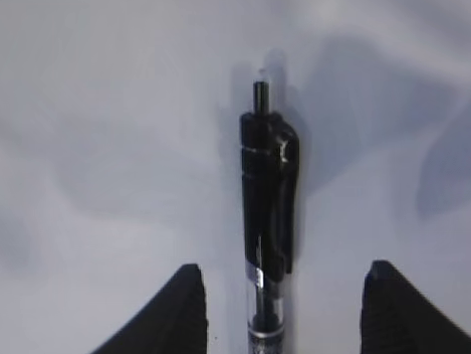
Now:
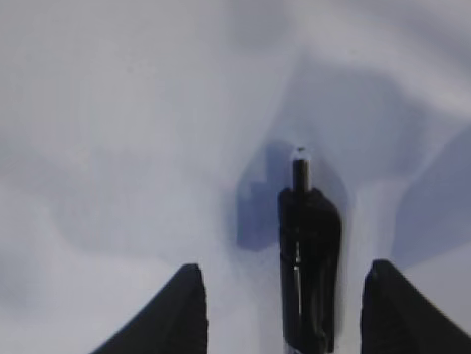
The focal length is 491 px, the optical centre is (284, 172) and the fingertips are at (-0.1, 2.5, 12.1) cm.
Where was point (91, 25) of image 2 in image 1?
out of view
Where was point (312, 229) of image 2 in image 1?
[271, 150]
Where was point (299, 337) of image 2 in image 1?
[260, 256]
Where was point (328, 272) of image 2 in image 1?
[287, 192]
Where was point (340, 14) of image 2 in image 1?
out of view
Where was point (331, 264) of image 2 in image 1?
[290, 185]
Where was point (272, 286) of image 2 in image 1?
[235, 210]
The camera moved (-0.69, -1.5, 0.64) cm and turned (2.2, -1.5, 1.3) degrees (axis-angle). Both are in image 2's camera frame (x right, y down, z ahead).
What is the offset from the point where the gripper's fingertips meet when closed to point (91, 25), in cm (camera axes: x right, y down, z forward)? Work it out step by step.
Same point in image 1: out of view, so can't triangulate
Estimated depth: about 11.9 cm
Right of the camera = (x - centre x) * depth / focal length = (91 - 284) * 11.9 / 491 = -4.7 cm
Down from the camera = (y - centre y) * depth / focal length = (25 - 172) * 11.9 / 491 = -3.6 cm
Offset = (right, down, depth) - fingertips = (-4.7, -3.6, 11.9) - (-0.1, 2.5, 12.1) = (-4.6, -6.1, -0.2) cm
Is that point where the fingertips would close? no
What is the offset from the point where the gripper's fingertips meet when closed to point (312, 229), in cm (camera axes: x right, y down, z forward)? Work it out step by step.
Same point in image 1: (271, 150)
Lens distortion: small
With the camera's turn undone = (271, 150) rotated by (-2.2, 1.5, -1.3) degrees = (284, 169)
Parallax in y = 169 - 229 = -60 px
Pixels from centre = 169 - 172 = -3 px
Depth = (focal length * move down - pixels from centre * move ahead) / parallax = (491 * (-1.5) - (-3) * 0.64) / (-60) = (-736.5 - (-1.92)) / (-60) = -734.58 / (-60) = 12.2 cm
Right of the camera = (x - centre x) * depth / focal length = (312 - 284) * 12.2 / 491 = 0.7 cm
Down from the camera = (y - centre y) * depth / focal length = (229 - 172) * 12.2 / 491 = 1.4 cm
Offset = (right, down, depth) - fingertips = (0.7, 1.4, 12.2) - (-0.1, 2.5, 12.1) = (0.8, -1.1, 0.1) cm
Is that point where the fingertips would close? maybe
